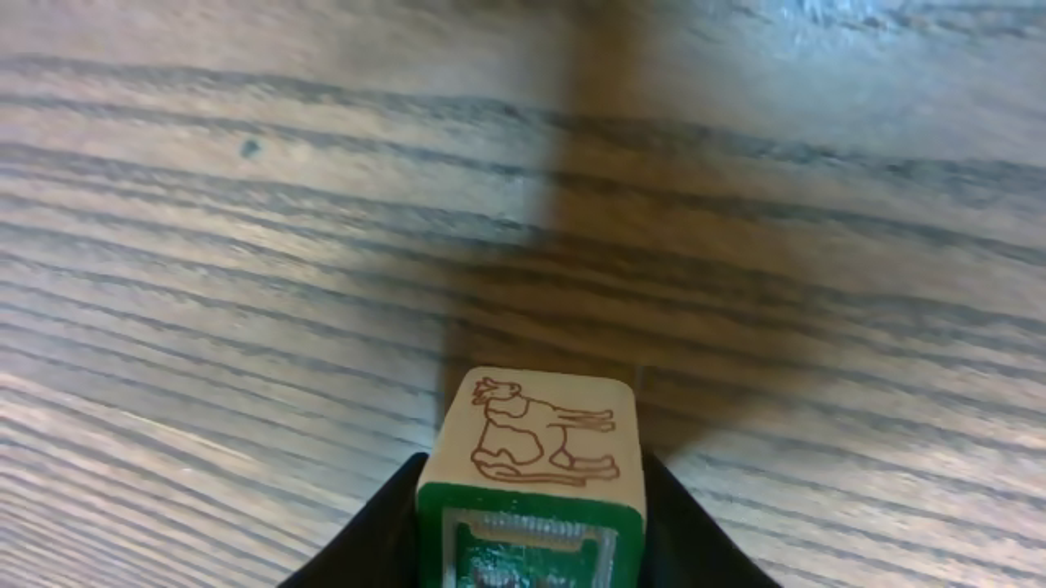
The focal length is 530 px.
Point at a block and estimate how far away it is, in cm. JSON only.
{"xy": [531, 500], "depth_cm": 7.0}
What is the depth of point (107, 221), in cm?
9.7
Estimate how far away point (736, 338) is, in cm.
8.7
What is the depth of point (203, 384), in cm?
10.7
